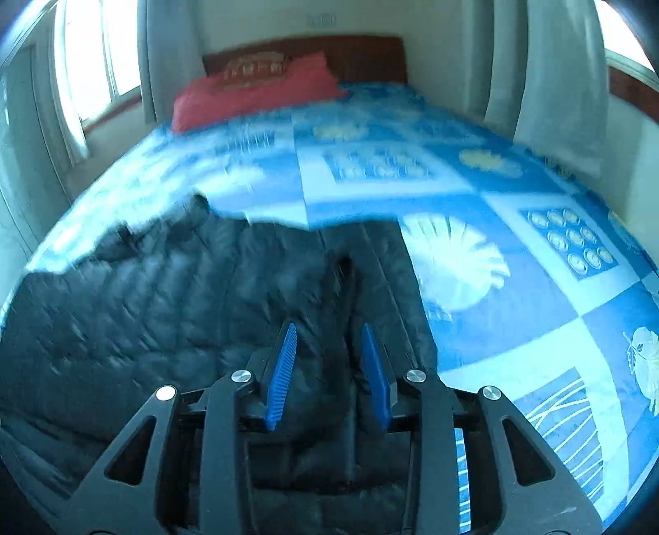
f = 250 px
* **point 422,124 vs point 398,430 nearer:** Point 398,430.
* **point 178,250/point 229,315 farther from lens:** Point 178,250.
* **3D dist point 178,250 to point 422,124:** 26.0 inches.
